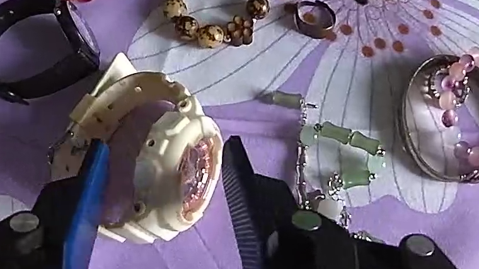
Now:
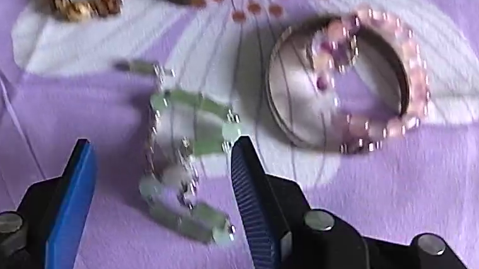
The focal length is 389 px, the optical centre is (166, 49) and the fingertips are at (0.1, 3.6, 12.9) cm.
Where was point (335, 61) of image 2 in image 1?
[456, 99]
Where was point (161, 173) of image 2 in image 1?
[316, 206]
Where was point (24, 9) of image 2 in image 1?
[140, 29]
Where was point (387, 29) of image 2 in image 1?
out of view
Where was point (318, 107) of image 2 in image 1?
[440, 140]
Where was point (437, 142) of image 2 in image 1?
out of view
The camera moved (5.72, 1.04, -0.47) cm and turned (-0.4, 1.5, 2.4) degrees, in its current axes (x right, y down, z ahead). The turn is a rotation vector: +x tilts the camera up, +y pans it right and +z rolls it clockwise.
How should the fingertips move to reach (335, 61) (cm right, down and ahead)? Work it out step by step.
Match in image 1: (456, 99)
Lens distortion: too large to triangulate
Depth ≈ 14.4 cm
Right of the camera ≈ 6.7 cm
Down from the camera ≈ 0.5 cm
From the fingertips = (right, down, depth) - fingertips = (6.7, 0.5, 14.4) - (0.1, 3.6, 12.9) = (6.6, -3.1, 1.5) cm
Is that point where the fingertips would close? no
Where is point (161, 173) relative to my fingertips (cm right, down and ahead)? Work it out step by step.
Match in image 1: (316, 206)
Lens distortion: too large to triangulate
Depth ≈ 14.0 cm
Right of the camera = (x - centre x) · depth / focal length = (161 - 166) · 14.0 / 389 = -0.2 cm
Down from the camera = (y - centre y) · depth / focal length = (173 - 49) · 14.0 / 389 = 4.5 cm
From the fingertips = (right, down, depth) - fingertips = (-0.2, 4.5, 14.0) - (0.1, 3.6, 12.9) = (-0.3, 0.9, 1.1) cm
Is that point where the fingertips would close? maybe
